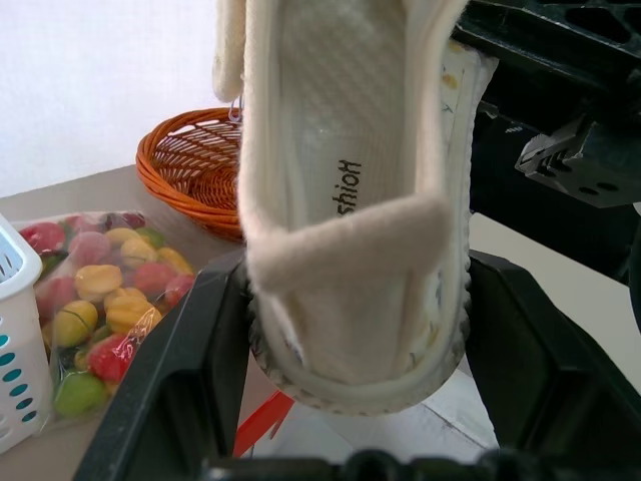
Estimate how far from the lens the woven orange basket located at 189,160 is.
Approximately 511mm.
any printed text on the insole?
Yes, there's text on it.
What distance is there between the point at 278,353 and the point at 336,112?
Best guess: 51mm.
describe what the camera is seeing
A black gripper holds a cream-colored shoe above a table, with a bag of colorful fake-looking fruit, a woven basket and part of a white plastic basket nearby.
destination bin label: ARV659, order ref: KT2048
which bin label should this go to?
ARV659
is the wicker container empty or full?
It looks empty from what's visible.
